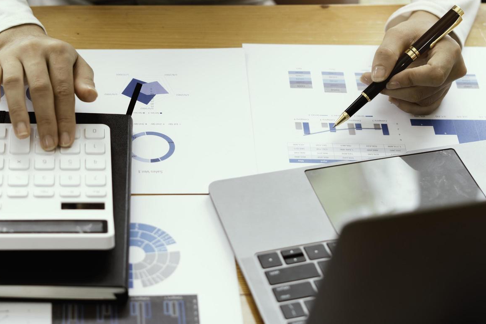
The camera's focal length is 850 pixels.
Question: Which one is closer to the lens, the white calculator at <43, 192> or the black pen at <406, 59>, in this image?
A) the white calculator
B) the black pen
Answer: A

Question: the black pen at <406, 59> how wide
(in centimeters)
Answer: 1.0 cm

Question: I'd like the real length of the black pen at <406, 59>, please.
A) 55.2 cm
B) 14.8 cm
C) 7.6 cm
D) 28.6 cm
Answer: B

